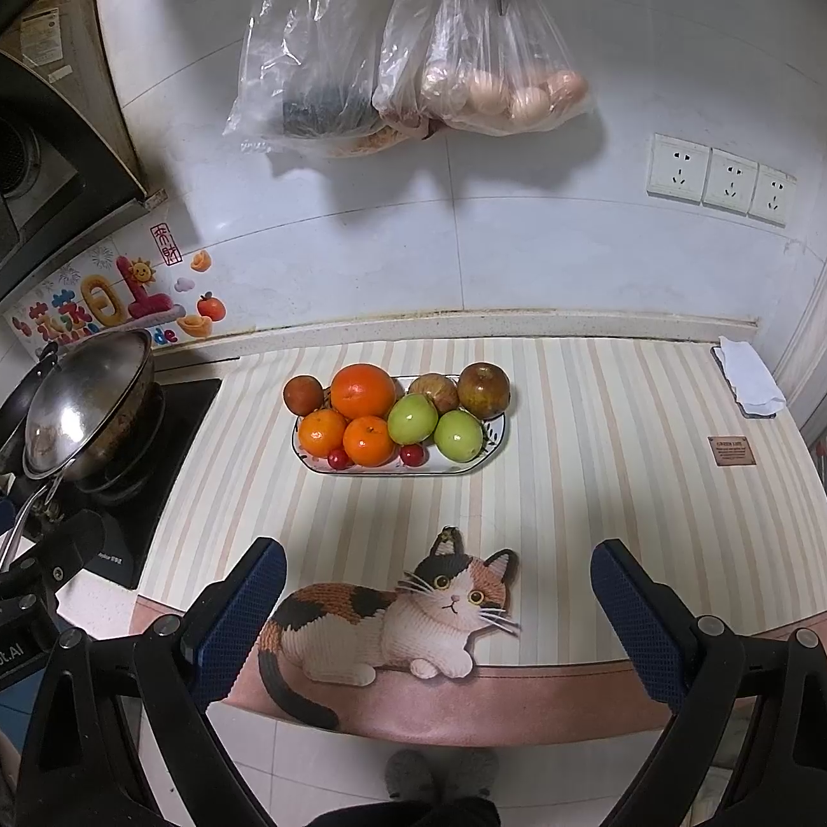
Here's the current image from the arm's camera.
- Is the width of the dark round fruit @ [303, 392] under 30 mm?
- no
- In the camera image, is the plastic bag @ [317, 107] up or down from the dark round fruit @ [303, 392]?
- up
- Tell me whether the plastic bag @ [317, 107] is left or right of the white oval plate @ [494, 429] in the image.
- left
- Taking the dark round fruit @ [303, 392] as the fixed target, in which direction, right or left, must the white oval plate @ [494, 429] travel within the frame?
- left
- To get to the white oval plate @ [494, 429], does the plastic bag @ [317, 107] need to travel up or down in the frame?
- down
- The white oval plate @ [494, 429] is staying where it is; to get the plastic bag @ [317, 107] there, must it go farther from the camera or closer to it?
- farther
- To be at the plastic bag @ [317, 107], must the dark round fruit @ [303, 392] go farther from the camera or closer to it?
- closer
